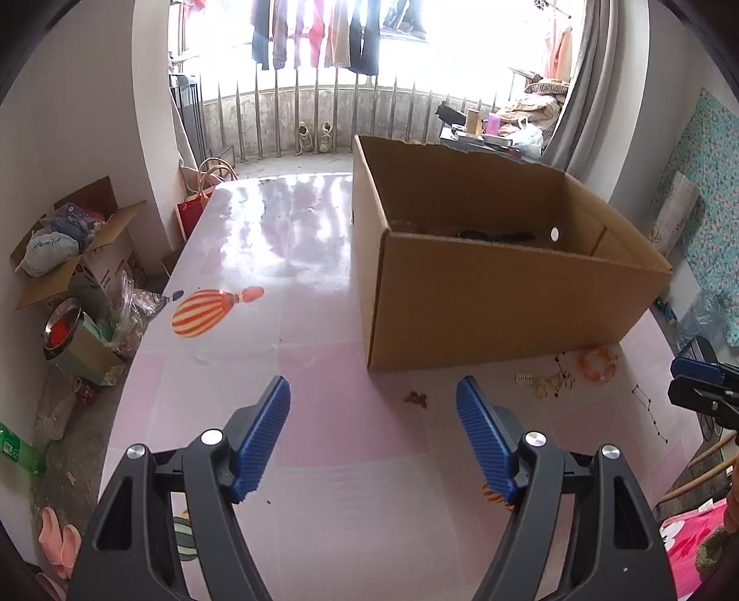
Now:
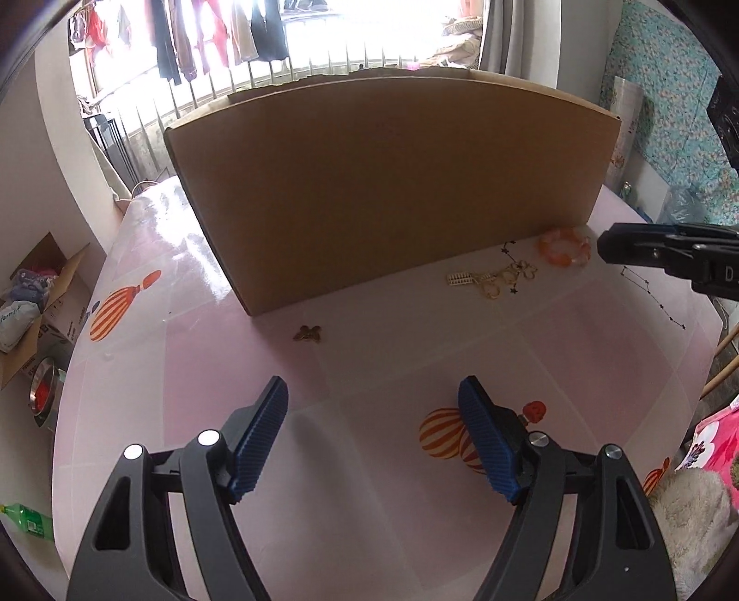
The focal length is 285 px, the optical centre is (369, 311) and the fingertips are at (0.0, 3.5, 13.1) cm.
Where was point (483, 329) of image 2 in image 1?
[531, 420]
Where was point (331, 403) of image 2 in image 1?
[429, 456]
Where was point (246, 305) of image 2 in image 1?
[371, 363]
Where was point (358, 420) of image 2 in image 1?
[445, 470]
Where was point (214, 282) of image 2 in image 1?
[328, 324]
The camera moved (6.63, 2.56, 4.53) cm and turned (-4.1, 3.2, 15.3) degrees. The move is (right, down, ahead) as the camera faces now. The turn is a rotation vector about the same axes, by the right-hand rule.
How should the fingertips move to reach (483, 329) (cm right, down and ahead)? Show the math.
Match in image 1: (531, 420)
Lens distortion: too large to triangulate
Depth by eye ~ 14.0 cm
Right of the camera ~ 5.9 cm
Down from the camera ~ 0.9 cm
From the fingertips = (right, down, depth) - fingertips = (5.9, 0.9, 14.0) - (0.0, 3.5, 13.1) = (5.9, -2.6, 0.9) cm
If I closed now, would that point be between the fingertips? no
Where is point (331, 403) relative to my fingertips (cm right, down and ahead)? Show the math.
Match in image 1: (429, 456)
Lens distortion: too large to triangulate
Depth by eye ~ 12.2 cm
Right of the camera ~ -1.7 cm
Down from the camera ~ 4.1 cm
From the fingertips = (right, down, depth) - fingertips = (-1.7, 4.1, 12.2) - (0.0, 3.5, 13.1) = (-1.7, 0.6, -0.9) cm
If I closed now, would that point be between the fingertips? yes
